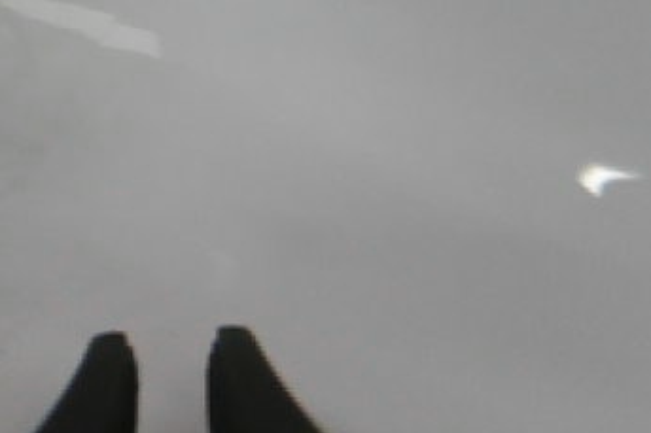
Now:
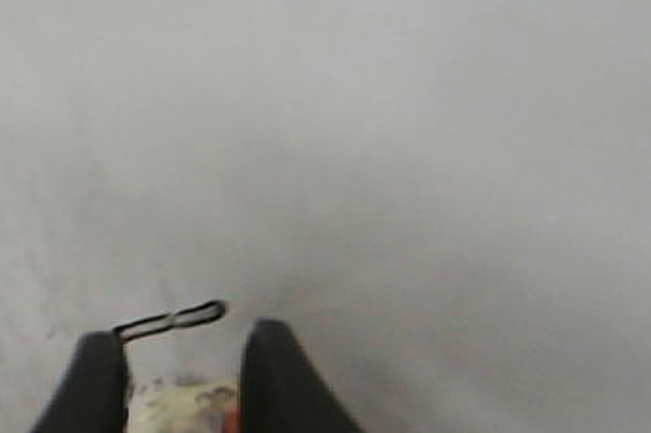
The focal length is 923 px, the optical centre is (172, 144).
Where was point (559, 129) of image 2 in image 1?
out of view
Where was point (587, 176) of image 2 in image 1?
out of view
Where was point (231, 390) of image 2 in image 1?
on the gripper
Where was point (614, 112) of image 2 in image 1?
out of view
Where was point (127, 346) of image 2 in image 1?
on the gripper
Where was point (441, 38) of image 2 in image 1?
out of view
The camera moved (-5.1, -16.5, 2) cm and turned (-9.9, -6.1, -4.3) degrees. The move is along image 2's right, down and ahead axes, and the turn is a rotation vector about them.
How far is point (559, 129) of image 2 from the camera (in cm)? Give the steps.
Match in image 1: out of view, so can't triangulate
Depth by eye ~ 15.3 cm
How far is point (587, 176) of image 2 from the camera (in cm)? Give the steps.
Match in image 1: out of view, so can't triangulate
Depth by eye ~ 15.2 cm
